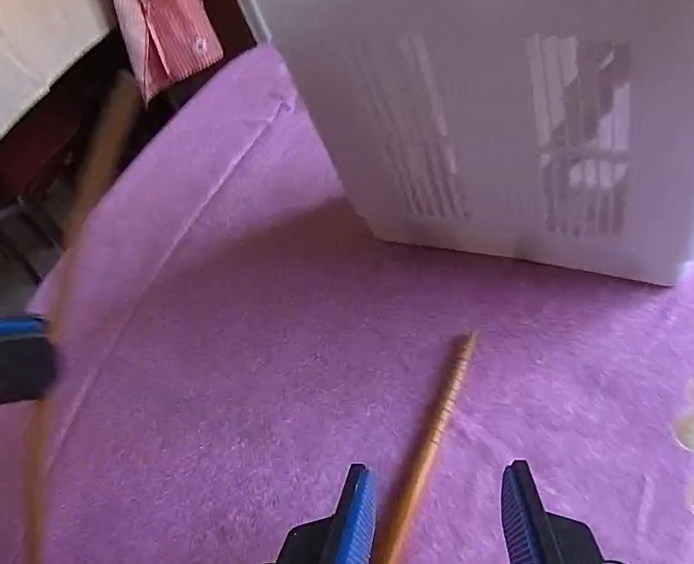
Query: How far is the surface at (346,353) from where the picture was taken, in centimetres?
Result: 19.2
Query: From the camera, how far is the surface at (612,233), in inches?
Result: 6.0
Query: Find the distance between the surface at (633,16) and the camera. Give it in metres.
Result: 0.093
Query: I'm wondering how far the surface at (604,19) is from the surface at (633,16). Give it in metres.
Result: 0.007
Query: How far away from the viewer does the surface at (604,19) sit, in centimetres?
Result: 9.8
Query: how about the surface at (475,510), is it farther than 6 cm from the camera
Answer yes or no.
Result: Yes.
